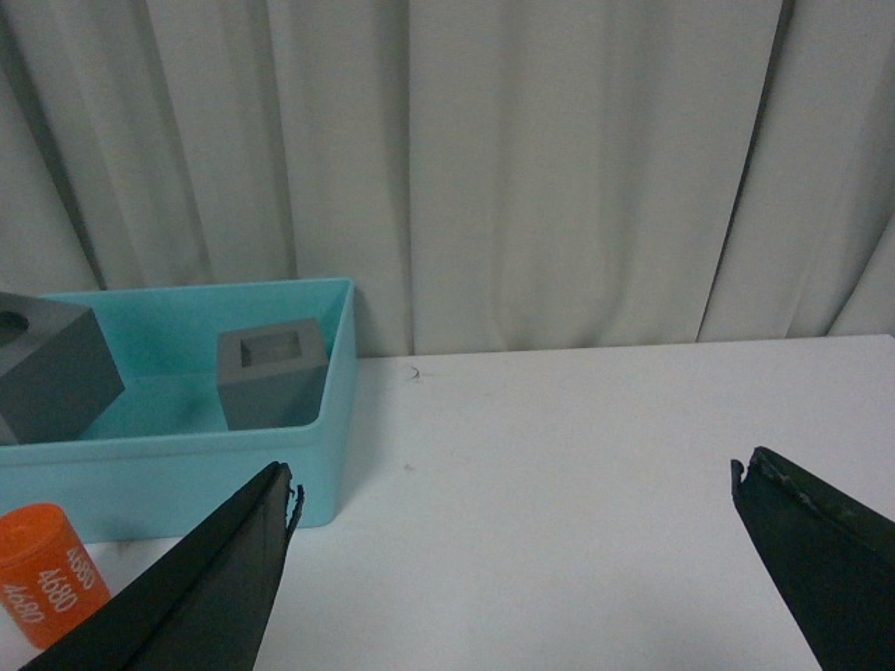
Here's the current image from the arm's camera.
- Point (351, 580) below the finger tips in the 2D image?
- Yes.
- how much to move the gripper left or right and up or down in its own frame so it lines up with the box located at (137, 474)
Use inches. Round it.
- It's 8 in left and 7 in down in the gripper's frame.
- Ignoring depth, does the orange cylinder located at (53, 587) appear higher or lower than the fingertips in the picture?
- The orange cylinder located at (53, 587) is lower in the picture.
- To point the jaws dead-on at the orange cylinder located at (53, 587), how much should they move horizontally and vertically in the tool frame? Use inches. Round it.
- You'd move 9 in left and 8 in down.
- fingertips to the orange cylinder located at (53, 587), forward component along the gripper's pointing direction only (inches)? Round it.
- About 5 in.
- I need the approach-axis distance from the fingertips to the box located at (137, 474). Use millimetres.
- Around 196 mm forward.
